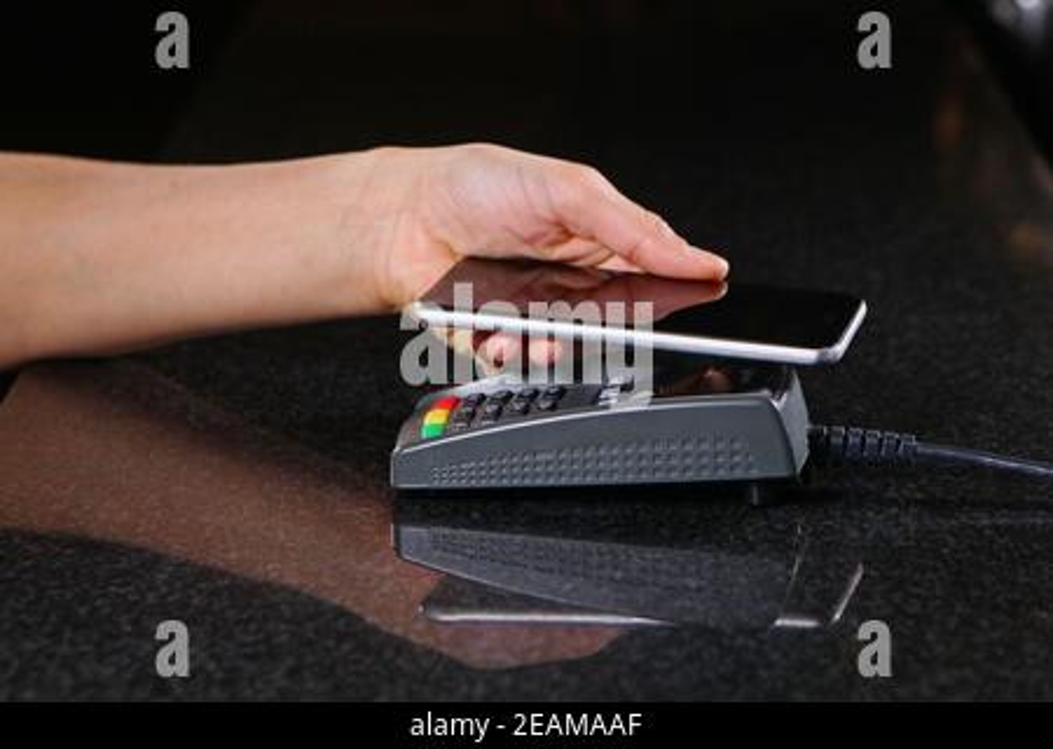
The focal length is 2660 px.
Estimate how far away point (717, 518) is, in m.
0.854
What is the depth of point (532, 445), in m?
0.857
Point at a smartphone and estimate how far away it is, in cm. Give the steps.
Pixel: (654, 300)
Opposite edges: (424, 296), (855, 328)
Size in pixels = sqrt((855 - 424)^2 + (328 - 296)^2) = 432 px
True size ≈ 14.2 cm
Depth = focal length * true size / size in pixels = 2660 * 14.2 / 432 = 87.4 cm
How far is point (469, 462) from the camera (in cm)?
86.2
